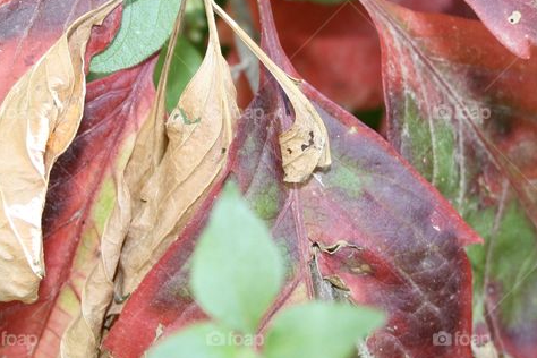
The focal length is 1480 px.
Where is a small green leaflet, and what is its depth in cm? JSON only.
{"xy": [236, 264], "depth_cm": 22.8}
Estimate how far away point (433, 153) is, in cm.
33.0
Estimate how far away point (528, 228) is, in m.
0.339
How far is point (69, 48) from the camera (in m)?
0.303
